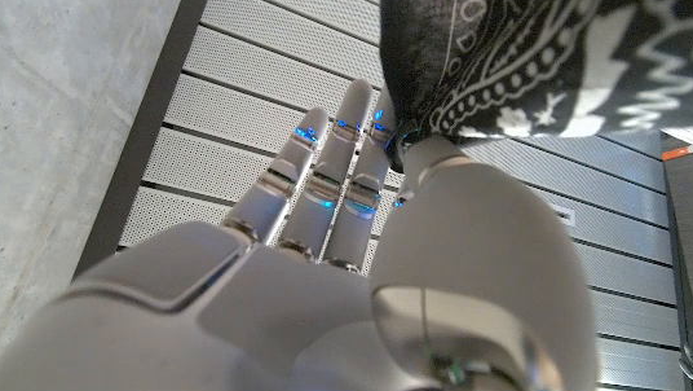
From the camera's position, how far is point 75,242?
35.45 inches

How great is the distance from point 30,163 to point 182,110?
0.451 metres

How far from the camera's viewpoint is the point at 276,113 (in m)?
1.149

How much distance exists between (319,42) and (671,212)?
211.1 centimetres

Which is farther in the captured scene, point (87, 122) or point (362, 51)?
point (362, 51)

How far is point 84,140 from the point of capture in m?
0.842

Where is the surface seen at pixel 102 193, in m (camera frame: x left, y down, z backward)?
(0.746, -0.005, -0.965)

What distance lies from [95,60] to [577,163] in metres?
2.024

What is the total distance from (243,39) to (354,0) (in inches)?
20.96

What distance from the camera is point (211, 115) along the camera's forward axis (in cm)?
110.0

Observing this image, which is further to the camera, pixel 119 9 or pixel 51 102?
pixel 119 9

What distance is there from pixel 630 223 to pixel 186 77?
2.260 m

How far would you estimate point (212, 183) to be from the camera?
1056mm

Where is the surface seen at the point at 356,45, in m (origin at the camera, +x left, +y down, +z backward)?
(-0.050, -0.611, -1.282)

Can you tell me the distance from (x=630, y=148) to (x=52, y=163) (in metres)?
2.529

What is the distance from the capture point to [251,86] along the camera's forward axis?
45.28 inches

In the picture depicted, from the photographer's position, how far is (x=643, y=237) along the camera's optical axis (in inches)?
57.83

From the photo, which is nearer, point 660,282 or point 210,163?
point 210,163

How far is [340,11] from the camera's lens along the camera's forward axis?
4.265 feet

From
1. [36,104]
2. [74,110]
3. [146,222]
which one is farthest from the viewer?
[146,222]

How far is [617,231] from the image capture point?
4.704 feet

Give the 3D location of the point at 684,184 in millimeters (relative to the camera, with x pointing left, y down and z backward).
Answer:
(-1885, -56, -1430)

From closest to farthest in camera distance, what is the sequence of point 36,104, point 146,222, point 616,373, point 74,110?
point 36,104 → point 74,110 → point 146,222 → point 616,373
